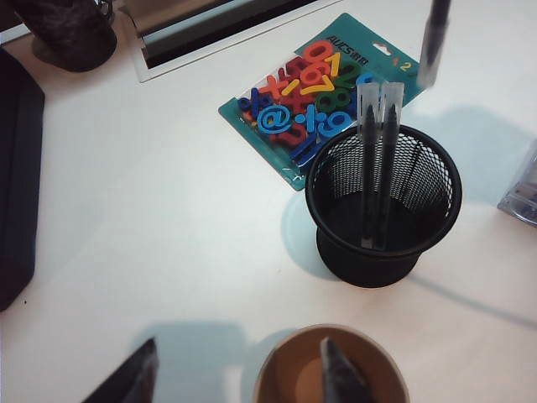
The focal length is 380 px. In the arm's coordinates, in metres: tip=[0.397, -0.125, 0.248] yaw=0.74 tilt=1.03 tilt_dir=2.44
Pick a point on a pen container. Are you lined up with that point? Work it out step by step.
Pen container: at (425, 192)
Going straight down, the gripper lands at: (318, 395)
Offset right in the picture ≈ 0.084 m
Offset up in the picture ≈ 0.125 m
Picture right, in the arm's axes = (cos(yaw), sin(yaw)) = (cos(0.74), sin(0.74)) = (0.738, 0.674)
Picture up, in the arm's axes = (-sin(yaw), cos(yaw)) = (-0.674, 0.738)
Move = offset right × picture right + offset up × picture up = 0.084 × (0.738, 0.674) + 0.125 × (-0.674, 0.738) = (-0.022, 0.149) m
Goal = tip + move = (0.397, -0.125) + (-0.022, 0.149) = (0.375, 0.024) m
Distance to move = √((-0.022)² + 0.149²) = 0.151 m
Lined up (within 0.02 m)? 0.151 ≥ 0.02, so no
